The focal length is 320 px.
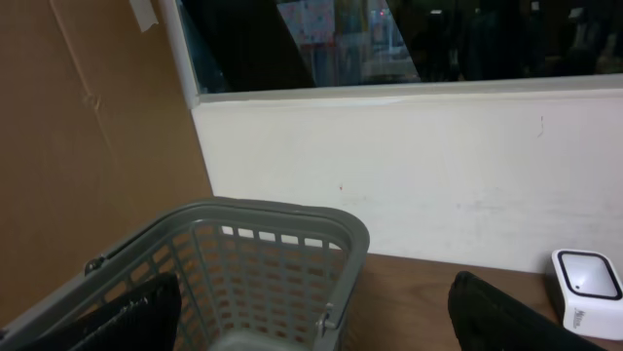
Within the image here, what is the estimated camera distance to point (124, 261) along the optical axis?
0.37m

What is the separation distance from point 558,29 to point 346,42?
1.182ft

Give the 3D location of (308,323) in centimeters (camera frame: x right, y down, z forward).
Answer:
(-0.8, 21.2, 45.5)

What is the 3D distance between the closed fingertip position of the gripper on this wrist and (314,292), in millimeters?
352

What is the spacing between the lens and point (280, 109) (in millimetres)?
653

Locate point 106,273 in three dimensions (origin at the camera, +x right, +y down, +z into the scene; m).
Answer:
(-0.230, 0.108, 0.348)

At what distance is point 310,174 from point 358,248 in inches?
14.82

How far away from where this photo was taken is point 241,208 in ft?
1.39

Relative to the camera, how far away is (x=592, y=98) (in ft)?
1.61

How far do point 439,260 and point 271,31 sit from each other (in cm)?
60.6

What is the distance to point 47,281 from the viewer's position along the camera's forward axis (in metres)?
0.46

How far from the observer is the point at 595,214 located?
55.1 centimetres

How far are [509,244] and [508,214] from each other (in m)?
0.07

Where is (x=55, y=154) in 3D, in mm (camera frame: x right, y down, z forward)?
(-383, -32, 464)

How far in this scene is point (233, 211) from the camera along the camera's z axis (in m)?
0.43

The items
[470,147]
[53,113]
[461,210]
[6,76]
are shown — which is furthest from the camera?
[461,210]

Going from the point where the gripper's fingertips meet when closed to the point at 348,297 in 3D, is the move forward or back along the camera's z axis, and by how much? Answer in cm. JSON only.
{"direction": "forward", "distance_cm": 17.3}

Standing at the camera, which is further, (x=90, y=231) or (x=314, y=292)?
(x=90, y=231)

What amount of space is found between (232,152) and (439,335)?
1.811 feet

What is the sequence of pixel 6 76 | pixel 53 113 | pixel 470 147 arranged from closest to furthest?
pixel 6 76, pixel 53 113, pixel 470 147

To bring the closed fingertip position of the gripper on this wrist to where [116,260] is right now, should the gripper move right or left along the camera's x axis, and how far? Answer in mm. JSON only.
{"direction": "left", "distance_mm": 224}

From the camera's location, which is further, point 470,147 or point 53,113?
point 470,147

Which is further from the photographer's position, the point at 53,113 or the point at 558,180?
the point at 558,180

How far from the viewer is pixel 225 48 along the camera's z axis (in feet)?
2.29

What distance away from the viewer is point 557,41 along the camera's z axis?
0.53 metres

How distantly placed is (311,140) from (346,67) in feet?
0.54

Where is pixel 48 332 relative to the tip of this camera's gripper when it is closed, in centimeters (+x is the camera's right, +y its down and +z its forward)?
(-25.3, 11.6, 20.4)
